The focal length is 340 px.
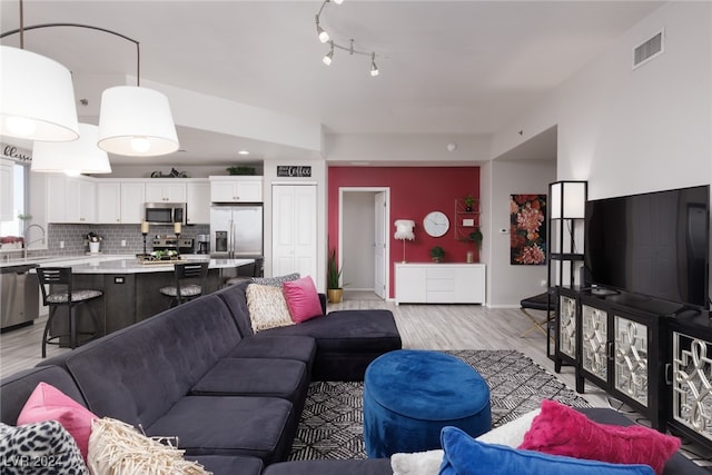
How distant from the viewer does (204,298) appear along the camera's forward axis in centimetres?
242

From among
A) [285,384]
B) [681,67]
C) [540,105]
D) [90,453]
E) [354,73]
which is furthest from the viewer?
[540,105]

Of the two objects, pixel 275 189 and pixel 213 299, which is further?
pixel 275 189

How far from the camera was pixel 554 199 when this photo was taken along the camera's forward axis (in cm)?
336

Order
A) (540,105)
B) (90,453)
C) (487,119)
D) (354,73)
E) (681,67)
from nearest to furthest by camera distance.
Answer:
(90,453)
(681,67)
(354,73)
(540,105)
(487,119)

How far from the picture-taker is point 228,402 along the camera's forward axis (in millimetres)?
1629

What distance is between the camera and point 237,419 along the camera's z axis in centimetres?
146

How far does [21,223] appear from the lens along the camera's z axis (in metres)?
5.04

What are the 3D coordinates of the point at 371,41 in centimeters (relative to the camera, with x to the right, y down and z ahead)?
(13, -168, 292)

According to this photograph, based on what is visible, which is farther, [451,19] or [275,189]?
[275,189]

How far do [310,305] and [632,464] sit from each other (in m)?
2.72

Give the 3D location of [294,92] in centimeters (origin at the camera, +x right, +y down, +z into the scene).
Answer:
(-72, -169, 399)

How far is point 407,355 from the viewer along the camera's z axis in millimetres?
2230

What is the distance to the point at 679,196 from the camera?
206 cm

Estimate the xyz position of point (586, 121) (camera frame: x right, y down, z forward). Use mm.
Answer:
(2200, -1103, 3250)

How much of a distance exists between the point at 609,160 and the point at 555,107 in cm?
116

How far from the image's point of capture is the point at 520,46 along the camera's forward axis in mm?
2971

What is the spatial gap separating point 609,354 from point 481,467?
238 cm

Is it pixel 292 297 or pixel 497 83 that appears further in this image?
pixel 497 83

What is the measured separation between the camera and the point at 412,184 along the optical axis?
20.7 feet

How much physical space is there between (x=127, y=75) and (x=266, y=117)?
1.58m

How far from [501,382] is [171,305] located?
12.1 feet

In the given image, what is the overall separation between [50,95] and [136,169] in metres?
5.99
